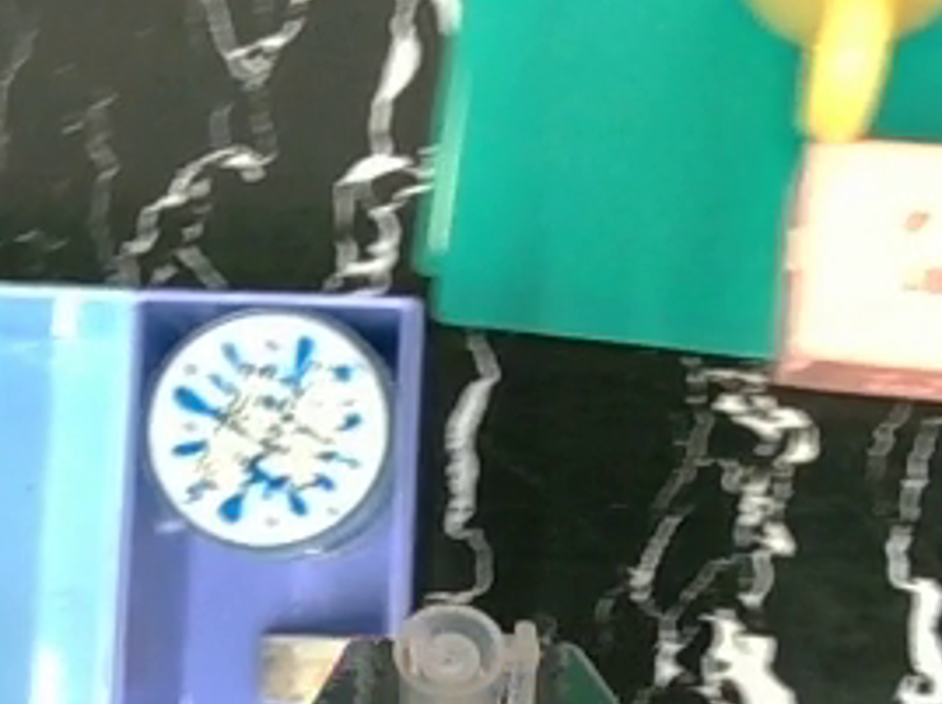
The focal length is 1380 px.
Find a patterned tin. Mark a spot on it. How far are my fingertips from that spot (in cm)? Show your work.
Where the fingertips would meet: pixel (470, 674), depth ~ 14.9 cm
Patterned tin: pixel (274, 418), depth ~ 34.9 cm
Forward = object depth - fingertip depth = 34.9 - 14.9 = 20.0 cm
Right of the fingertips ~ -5.2 cm
Down from the fingertips ~ -3.9 cm
Straight-line distance = sqrt(forward**2 + right**2 + down**2) = sqrt(20.0**2 + (-5.2)**2 + (-3.9)**2) = 21.0 cm
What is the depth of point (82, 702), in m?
0.419
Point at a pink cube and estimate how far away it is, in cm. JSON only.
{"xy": [919, 271], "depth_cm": 35.3}
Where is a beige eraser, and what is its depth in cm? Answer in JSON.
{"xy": [292, 670], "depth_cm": 39.4}
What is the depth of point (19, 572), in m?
0.422
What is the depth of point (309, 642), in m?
0.390
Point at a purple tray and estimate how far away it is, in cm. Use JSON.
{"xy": [194, 698], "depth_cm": 41.4}
